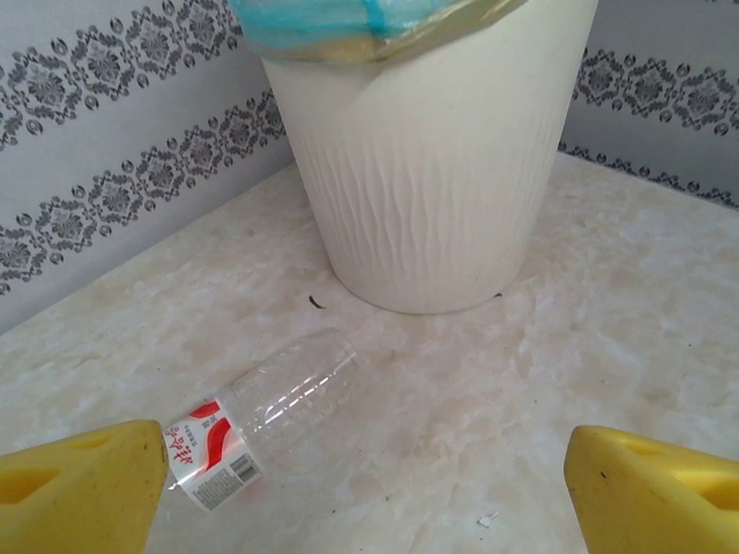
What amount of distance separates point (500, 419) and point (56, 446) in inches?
13.20

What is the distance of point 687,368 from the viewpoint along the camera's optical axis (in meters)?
0.368

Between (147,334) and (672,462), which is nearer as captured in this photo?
(672,462)

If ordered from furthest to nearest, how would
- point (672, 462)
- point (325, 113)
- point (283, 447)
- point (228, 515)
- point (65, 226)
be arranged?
point (65, 226) > point (283, 447) > point (228, 515) > point (325, 113) > point (672, 462)

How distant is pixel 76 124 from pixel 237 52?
20.5 cm

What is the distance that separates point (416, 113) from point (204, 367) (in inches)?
12.00

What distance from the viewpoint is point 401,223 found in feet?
1.139

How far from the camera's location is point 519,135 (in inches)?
11.95

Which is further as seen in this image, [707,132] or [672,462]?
[707,132]

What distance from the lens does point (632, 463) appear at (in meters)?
0.074

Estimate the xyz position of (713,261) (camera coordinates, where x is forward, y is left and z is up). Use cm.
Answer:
(44.2, -34.6, 1.9)

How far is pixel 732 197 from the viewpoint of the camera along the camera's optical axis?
54.9 centimetres

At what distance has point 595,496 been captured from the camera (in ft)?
0.276

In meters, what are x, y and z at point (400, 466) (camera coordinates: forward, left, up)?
(0.344, -0.029, -0.141)

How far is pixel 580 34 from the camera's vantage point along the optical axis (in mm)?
282

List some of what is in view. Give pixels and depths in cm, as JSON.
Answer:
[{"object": "bin", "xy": [427, 173], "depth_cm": 30.7}, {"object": "table", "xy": [624, 335], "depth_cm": 39.7}, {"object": "lone bottle", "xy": [271, 409], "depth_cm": 36.4}]

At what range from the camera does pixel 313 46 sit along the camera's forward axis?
0.253 metres

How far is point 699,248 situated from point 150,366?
0.560 m
